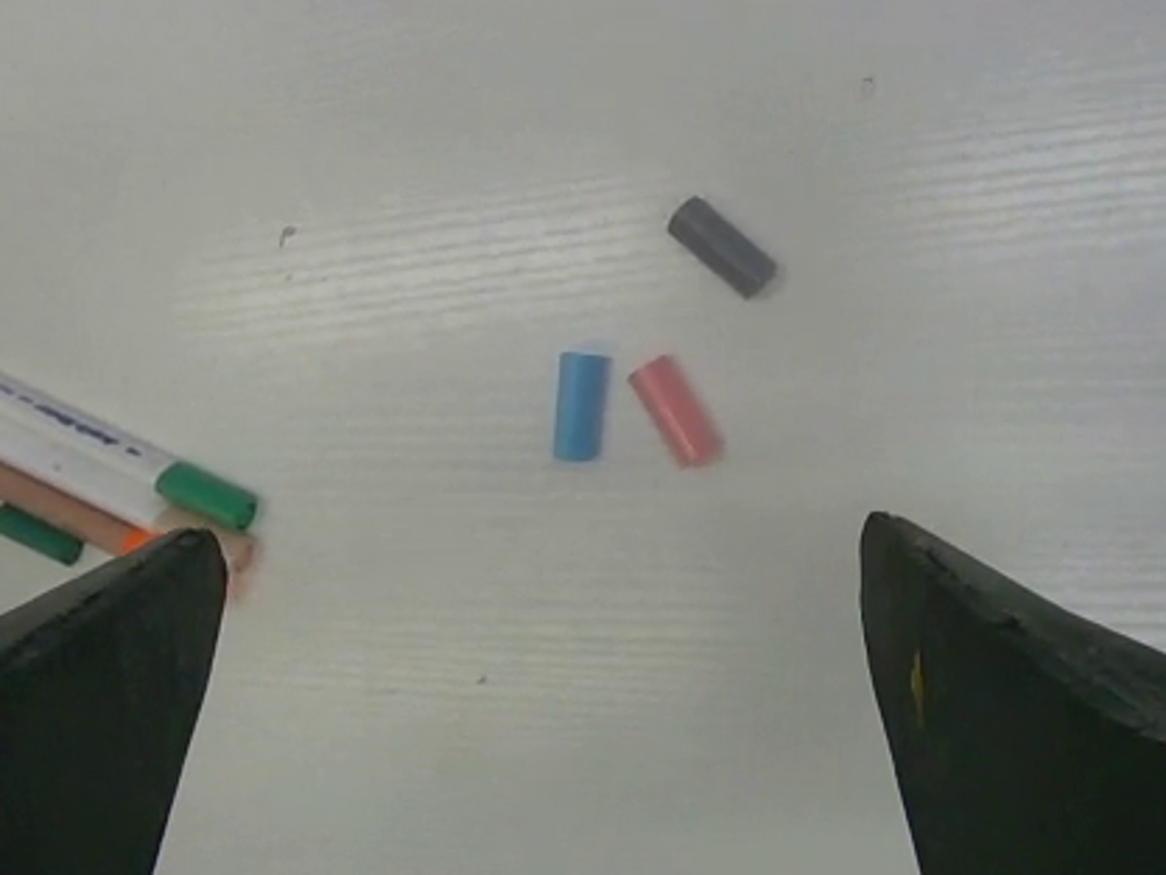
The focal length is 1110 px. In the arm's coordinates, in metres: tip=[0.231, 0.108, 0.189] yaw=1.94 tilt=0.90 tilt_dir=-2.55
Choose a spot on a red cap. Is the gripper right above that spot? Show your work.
Red cap: at (661, 384)
Spot straight below the gripper: (722, 470)
Error right in the picture ≈ -0.016 m
Error up in the picture ≈ 0.025 m
Picture right, in the arm's axes = (cos(yaw), sin(yaw)) = (cos(1.94), sin(1.94)) = (-0.361, 0.933)
Picture up, in the arm's axes = (-sin(yaw), cos(yaw)) = (-0.933, -0.361)
Move = error right × picture right + error up × picture up = -0.016 × (-0.361, 0.933) + 0.025 × (-0.933, -0.361) = (-0.018, -0.024) m
Target = tip + move = (0.231, 0.108) + (-0.018, -0.024) = (0.213, 0.084) m
Distance to move = √((-0.018)² + (-0.024)²) = 0.030 m
Lined up (within 0.02 m)? 0.030 ≥ 0.02, so no
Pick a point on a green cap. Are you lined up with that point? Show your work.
Green cap: at (188, 485)
Spot straight below the gripper: (722, 470)
Error right in the picture ≈ -0.166 m
Error up in the picture ≈ -0.005 m
Picture right, in the arm's axes = (cos(yaw), sin(yaw)) = (cos(1.94), sin(1.94)) = (-0.361, 0.933)
Picture up, in the arm's axes = (-sin(yaw), cos(yaw)) = (-0.933, -0.361)
Move = error right × picture right + error up × picture up = -0.166 × (-0.361, 0.933) + (-0.005) × (-0.933, -0.361) = (0.065, -0.153) m
Target = tip + move = (0.231, 0.108) + (0.065, -0.153) = (0.296, -0.045) m
Distance to move = √(0.065² + (-0.153)²) = 0.166 m
Lined up (within 0.02 m)? 0.166 ≥ 0.02, so no
